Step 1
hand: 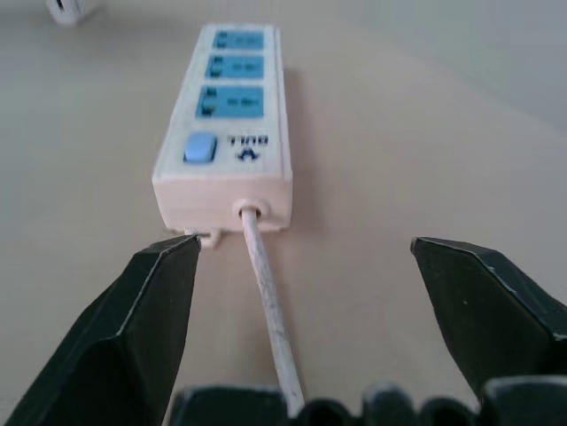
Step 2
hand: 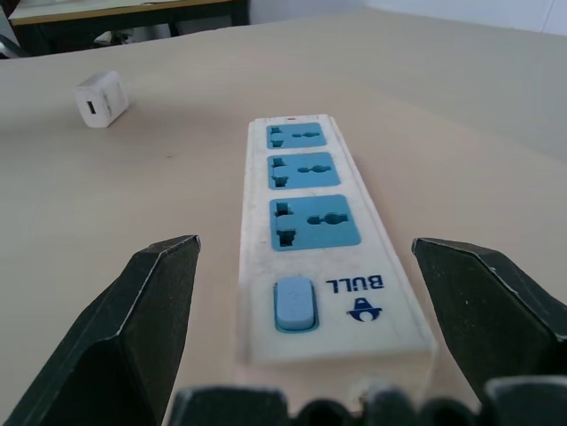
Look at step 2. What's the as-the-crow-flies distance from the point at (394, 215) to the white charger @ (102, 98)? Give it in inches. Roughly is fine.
10 inches
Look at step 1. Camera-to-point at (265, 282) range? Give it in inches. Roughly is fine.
5 inches
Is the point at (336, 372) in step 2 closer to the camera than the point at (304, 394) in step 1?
Yep
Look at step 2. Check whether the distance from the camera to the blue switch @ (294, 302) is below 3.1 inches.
Nope
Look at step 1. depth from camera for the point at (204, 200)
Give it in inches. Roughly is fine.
6 inches
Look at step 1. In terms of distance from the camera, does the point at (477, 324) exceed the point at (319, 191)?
Nope
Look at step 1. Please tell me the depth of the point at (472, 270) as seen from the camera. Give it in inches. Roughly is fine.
3 inches
